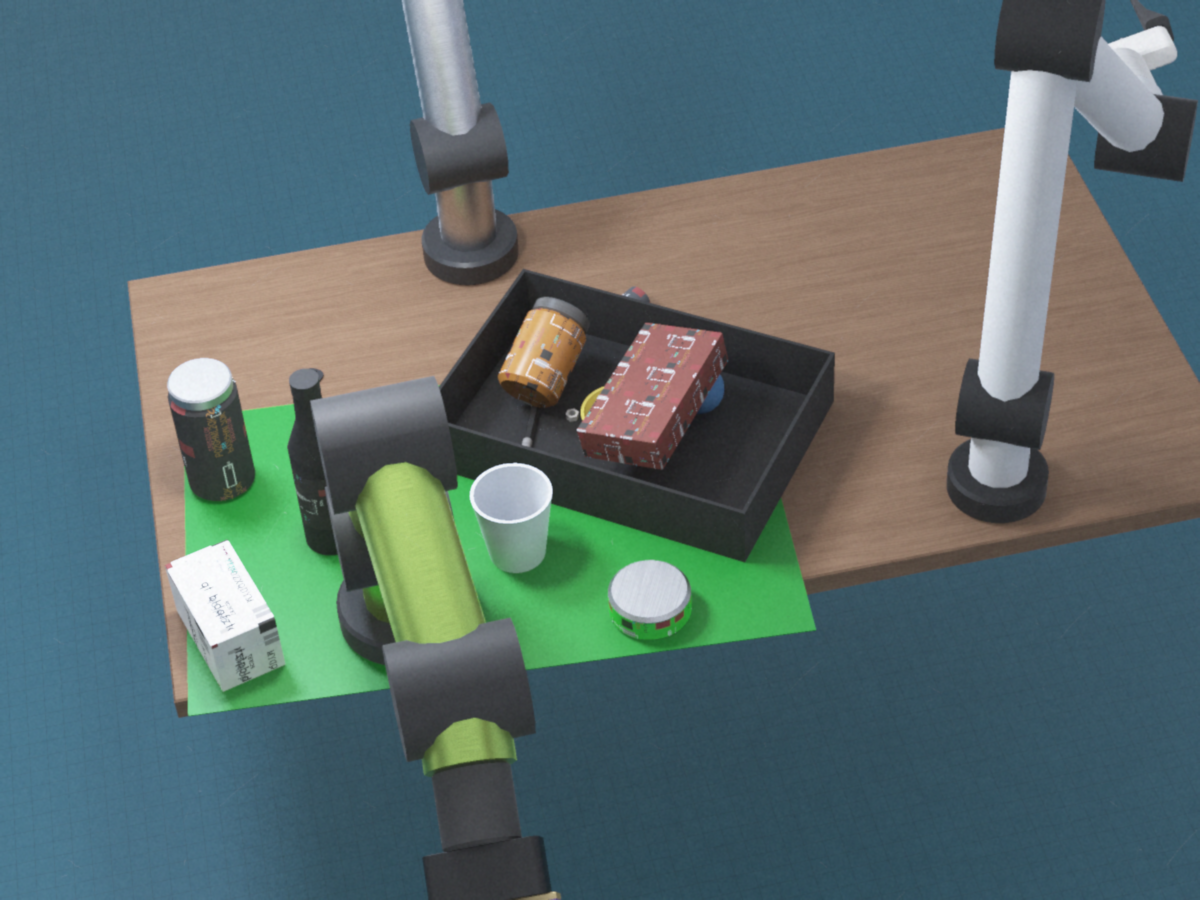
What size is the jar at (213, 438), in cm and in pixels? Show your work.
True size ≈ 16.2 cm
Opposite edges: (194, 360), (228, 499)
Size in the image = √((228 - 194)² + (499 - 360)²) = 143 px
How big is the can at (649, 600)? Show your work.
True size ≈ 8.3 cm
Opposite edges: (608, 600), (690, 600)
Size in the image = 690 - 608 = 82 px
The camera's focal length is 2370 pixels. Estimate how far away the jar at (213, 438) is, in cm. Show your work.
Distance from the camera = focal length × true size / size in the image = 2370 × 16.2 / 143 = 268.5 cm
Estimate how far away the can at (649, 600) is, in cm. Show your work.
Distance from the camera = focal length × true size / size in the image = 2370 × 8.3 / 82 = 239.9 cm
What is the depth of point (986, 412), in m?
2.417
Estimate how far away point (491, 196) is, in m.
2.779
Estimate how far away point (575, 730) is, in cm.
314.1
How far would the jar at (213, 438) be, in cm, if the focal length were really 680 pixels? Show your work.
Distance from the camera = focal length × true size / size in the image = 680 × 16.2 / 143 = 77.0 cm
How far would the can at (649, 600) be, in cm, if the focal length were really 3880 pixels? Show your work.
Distance from the camera = focal length × true size / size in the image = 3880 × 8.3 / 82 = 392.7 cm
